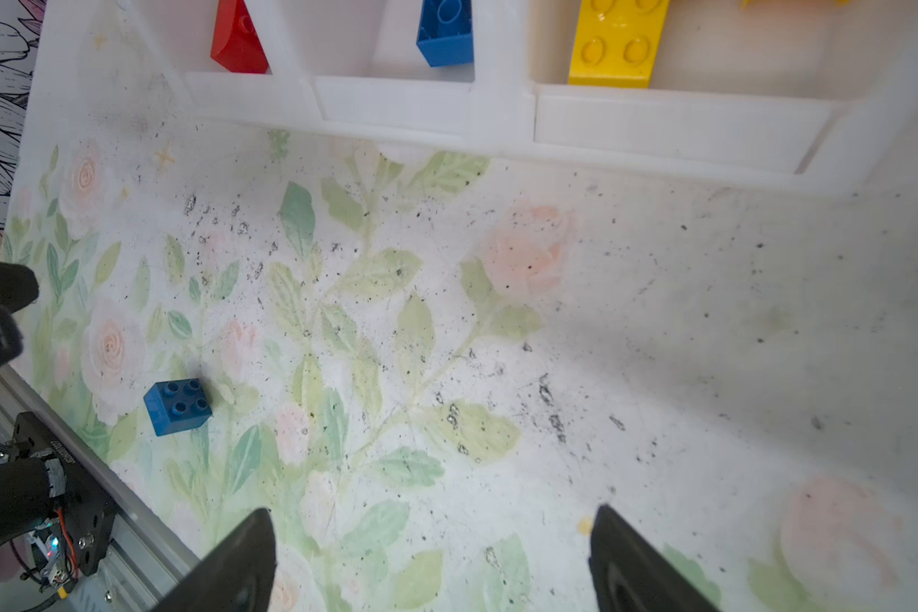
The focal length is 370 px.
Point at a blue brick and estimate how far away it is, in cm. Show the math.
Position in the image: (176, 402)
Edge pixels: (169, 381), (185, 429)
Apparent span = √((185 − 169)² + (429 − 381)²) = 51 px
Real span ≈ 3.6 cm
Depth = focal length × real span ÷ apparent span = 370 × 3.6 ÷ 51 = 26.1 cm
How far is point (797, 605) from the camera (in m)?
0.14
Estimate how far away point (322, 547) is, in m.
0.24
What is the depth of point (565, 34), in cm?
16.4
